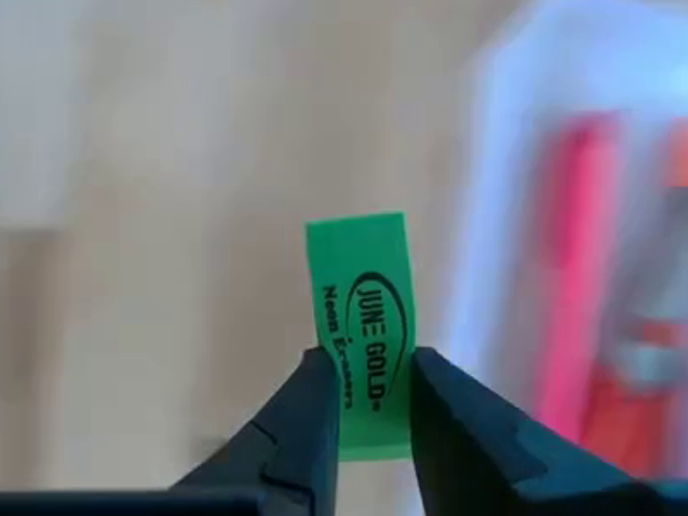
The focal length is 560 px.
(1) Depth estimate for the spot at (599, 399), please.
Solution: Depth: 200 mm.
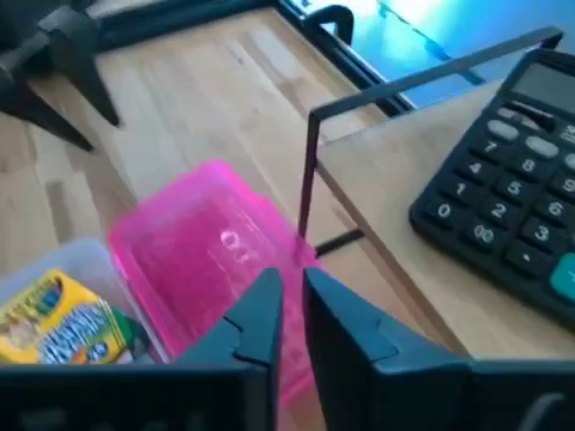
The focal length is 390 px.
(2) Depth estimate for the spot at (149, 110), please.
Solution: Depth: 483 mm.
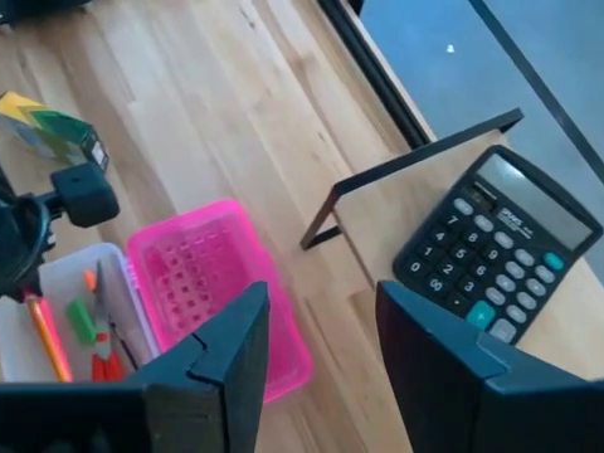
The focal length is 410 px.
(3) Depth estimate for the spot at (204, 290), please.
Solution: Depth: 452 mm.
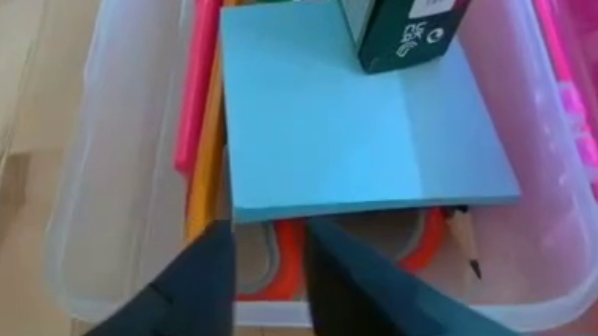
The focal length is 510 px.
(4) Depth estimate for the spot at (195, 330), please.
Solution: Depth: 61 mm.
